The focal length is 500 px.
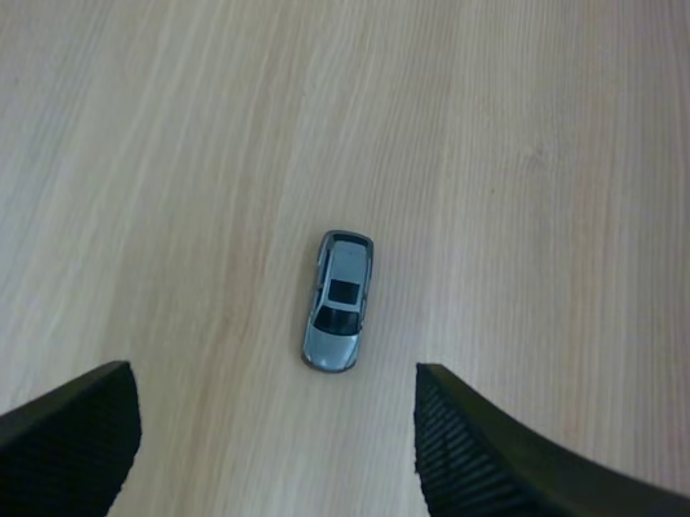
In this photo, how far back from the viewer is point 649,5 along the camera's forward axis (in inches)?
13.76

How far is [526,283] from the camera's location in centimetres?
28.2

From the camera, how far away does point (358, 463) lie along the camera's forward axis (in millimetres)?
240

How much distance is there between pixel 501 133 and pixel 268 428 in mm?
210

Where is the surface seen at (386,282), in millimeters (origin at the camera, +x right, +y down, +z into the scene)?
(22, 12, 261)

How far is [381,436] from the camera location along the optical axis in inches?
9.64

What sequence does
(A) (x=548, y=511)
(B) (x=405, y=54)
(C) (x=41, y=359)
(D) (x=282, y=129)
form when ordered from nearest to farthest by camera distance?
(A) (x=548, y=511), (C) (x=41, y=359), (D) (x=282, y=129), (B) (x=405, y=54)

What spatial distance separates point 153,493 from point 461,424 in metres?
0.179

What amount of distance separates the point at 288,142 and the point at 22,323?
151 millimetres

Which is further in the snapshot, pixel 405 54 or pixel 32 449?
pixel 405 54

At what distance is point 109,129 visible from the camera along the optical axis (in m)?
0.240

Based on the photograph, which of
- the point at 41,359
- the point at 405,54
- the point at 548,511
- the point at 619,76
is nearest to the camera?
the point at 548,511

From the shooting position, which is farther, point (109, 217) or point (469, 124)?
point (469, 124)

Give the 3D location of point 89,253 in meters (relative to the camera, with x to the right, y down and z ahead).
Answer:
(-0.118, -0.002, 0.227)

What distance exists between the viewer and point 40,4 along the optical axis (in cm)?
24.3

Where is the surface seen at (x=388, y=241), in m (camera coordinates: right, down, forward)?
(0.023, -0.009, 0.266)

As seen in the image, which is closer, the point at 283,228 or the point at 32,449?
the point at 32,449

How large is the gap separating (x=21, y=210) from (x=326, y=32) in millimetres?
183

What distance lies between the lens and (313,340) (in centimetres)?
23.2

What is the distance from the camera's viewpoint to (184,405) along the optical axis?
22.5 cm

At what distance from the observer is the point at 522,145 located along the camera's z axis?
0.299 m

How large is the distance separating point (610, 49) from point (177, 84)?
0.917ft

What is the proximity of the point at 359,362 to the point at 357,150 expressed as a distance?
0.112 m
